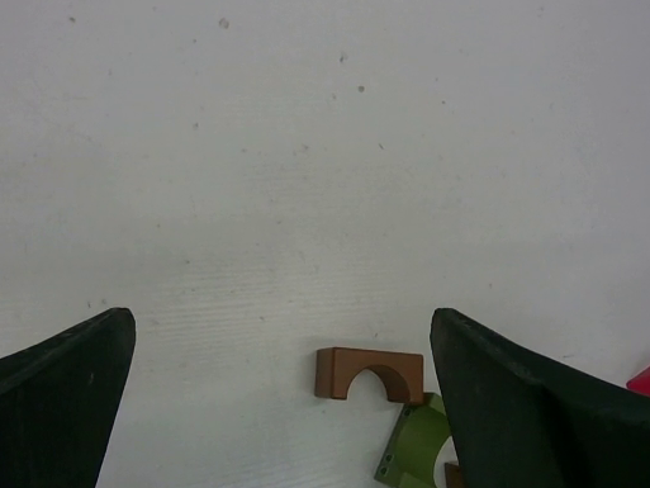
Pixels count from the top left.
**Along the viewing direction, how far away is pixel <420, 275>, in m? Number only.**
0.354

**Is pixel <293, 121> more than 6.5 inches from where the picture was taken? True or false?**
true

